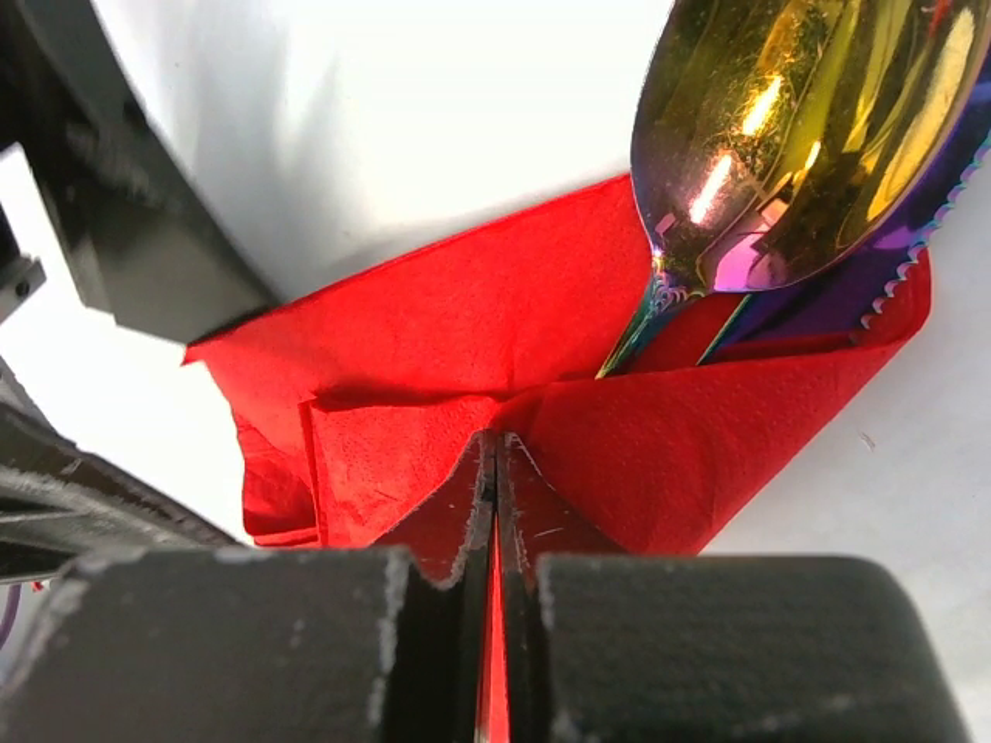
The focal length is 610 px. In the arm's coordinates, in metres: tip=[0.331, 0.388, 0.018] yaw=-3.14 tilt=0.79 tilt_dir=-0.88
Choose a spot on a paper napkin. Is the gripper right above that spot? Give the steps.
Paper napkin: pixel (420, 342)
Spot straight below the gripper: (497, 444)
Gap right in the image ≈ -0.023 m
Gap up in the image ≈ 0.023 m
Image right, in the arm's axes = (cos(yaw), sin(yaw)) = (cos(-3.14), sin(-3.14)) = (-1.000, -0.002)
Image up, in the arm's axes = (-sin(yaw), cos(yaw)) = (0.002, -1.000)
Move = gap right × image right + gap up × image up = -0.023 × (-1.000, -0.002) + 0.023 × (0.002, -1.000) = (0.023, -0.023) m
Goal = tip + move = (0.331, 0.388) + (0.023, -0.023) = (0.354, 0.365) m
Distance to move = √(0.023² + (-0.023)²) = 0.033 m
Lined up (within 0.02 m)? 0.033 ≥ 0.02, so no
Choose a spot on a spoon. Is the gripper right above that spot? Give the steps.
Spoon: pixel (798, 130)
Spot straight below the gripper: (497, 444)
Gap right in the image ≈ 0.061 m
Gap up in the image ≈ 0.069 m
Image right, in the arm's axes = (cos(yaw), sin(yaw)) = (cos(-3.14), sin(-3.14)) = (-1.000, -0.002)
Image up, in the arm's axes = (-sin(yaw), cos(yaw)) = (0.002, -1.000)
Move = gap right × image right + gap up × image up = 0.061 × (-1.000, -0.002) + 0.069 × (0.002, -1.000) = (-0.061, -0.069) m
Goal = tip + move = (0.331, 0.388) + (-0.061, -0.069) = (0.270, 0.319) m
Distance to move = √((-0.061)² + (-0.069)²) = 0.092 m
Lined up (within 0.02 m)? 0.092 ≥ 0.02, so no
